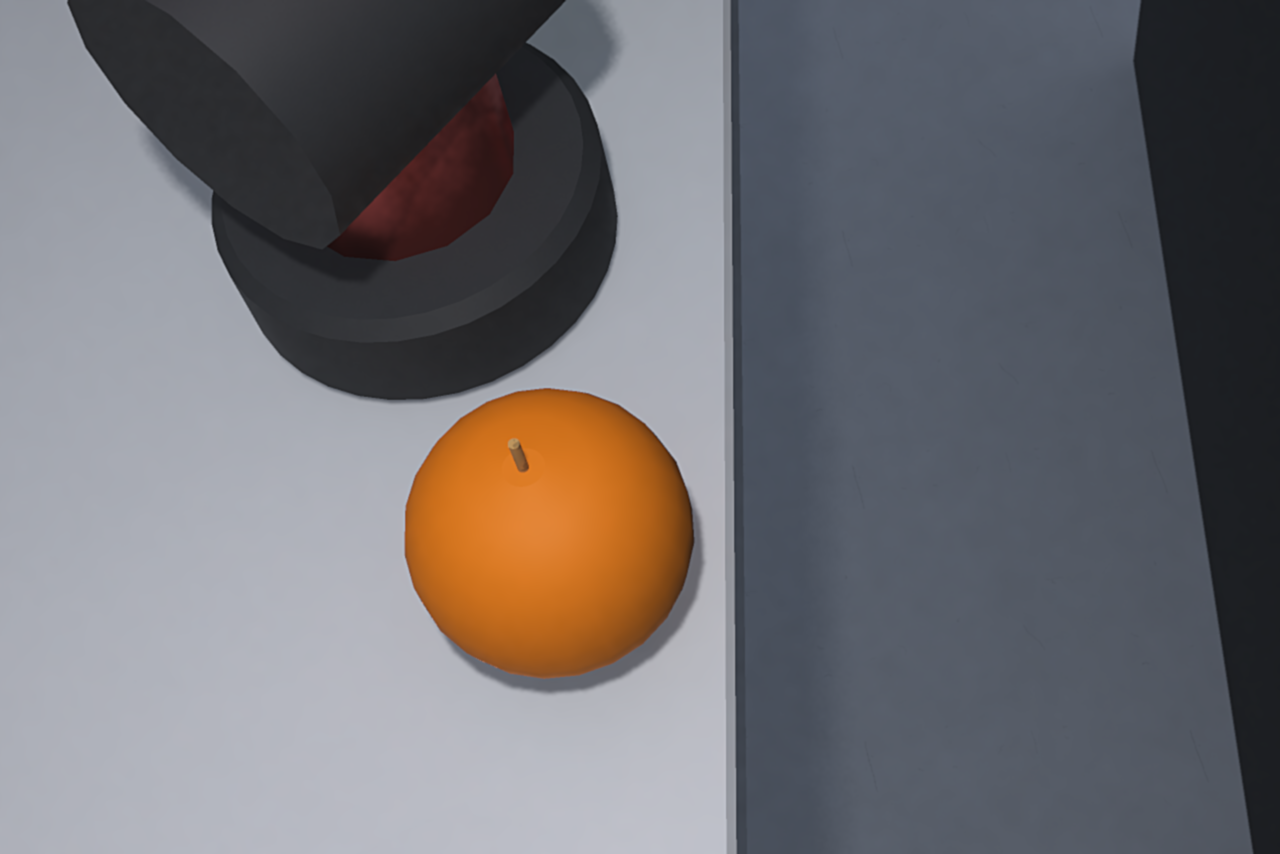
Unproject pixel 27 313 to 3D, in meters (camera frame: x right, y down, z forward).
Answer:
(-0.168, -0.031, 0.510)

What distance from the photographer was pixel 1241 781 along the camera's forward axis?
1.297m

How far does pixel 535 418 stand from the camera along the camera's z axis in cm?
40.0

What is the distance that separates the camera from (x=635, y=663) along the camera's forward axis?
431 mm

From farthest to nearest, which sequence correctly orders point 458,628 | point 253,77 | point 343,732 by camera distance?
1. point 343,732
2. point 458,628
3. point 253,77

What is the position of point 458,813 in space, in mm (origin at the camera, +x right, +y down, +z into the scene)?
(-41, 87, 418)

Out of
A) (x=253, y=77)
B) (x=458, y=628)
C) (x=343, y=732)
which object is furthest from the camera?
(x=343, y=732)

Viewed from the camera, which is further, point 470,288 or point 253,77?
point 470,288

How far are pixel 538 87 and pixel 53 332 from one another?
0.149 metres

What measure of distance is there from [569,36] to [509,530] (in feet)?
0.650

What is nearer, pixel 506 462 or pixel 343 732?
pixel 506 462

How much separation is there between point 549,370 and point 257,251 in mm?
79

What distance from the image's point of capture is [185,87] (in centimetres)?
39.7

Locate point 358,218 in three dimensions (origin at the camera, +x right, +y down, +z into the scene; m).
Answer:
(-0.067, -0.050, 0.443)

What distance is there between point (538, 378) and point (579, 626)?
10.0cm

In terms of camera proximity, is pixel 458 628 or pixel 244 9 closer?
pixel 244 9

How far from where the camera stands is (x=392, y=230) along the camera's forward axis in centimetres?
44.6

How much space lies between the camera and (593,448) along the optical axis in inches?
15.55

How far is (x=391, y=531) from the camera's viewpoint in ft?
1.503

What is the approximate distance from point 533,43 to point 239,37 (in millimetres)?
173

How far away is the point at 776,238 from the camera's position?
1590 mm

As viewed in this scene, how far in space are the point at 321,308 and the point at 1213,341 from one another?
3.239 feet

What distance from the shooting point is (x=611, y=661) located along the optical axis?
409mm
